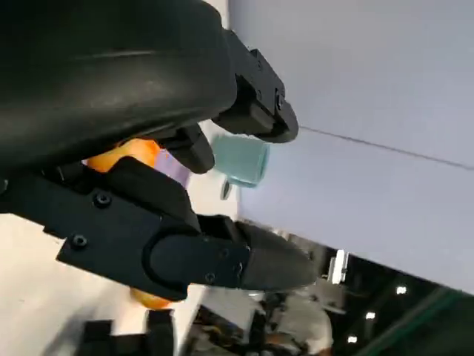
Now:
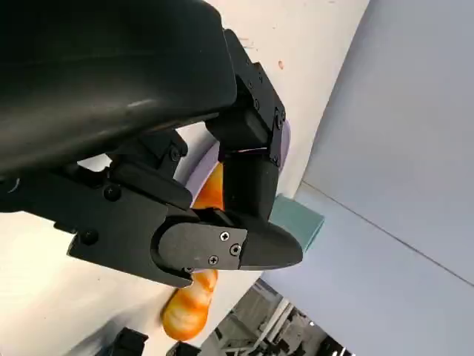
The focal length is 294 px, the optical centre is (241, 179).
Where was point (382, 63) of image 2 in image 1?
out of view
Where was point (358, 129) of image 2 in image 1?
[270, 38]
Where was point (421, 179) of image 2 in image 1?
[346, 70]
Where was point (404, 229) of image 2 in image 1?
[347, 126]
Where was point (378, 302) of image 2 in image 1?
[346, 201]
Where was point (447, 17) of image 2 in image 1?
out of view
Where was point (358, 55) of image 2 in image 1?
out of view
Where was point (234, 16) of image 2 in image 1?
out of view
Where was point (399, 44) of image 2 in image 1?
out of view
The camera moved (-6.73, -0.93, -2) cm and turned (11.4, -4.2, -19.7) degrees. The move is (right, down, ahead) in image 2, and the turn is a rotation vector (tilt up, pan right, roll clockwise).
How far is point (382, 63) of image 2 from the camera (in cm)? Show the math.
Match in image 1: out of view, so can't triangulate
Estimated depth ~ 45.7 cm
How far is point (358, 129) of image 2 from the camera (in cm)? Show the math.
Match in image 1: (270, 38)
Lens distortion: small
With the camera's turn undone = (270, 38) rotated by (-11.4, 4.2, 19.7) degrees = (323, 122)
Parallax in x = 323 - 358 = -35 px
Pixels from centre = 323 - 241 = 82 px
Depth = (focal length * move right - pixels from centre * move ahead) / parallax = (294 * (-6.73) - 82 * (-2)) / (-35) = (-1978.62 - (-164)) / (-35) = -1814.62 / (-35) = 51.8 cm
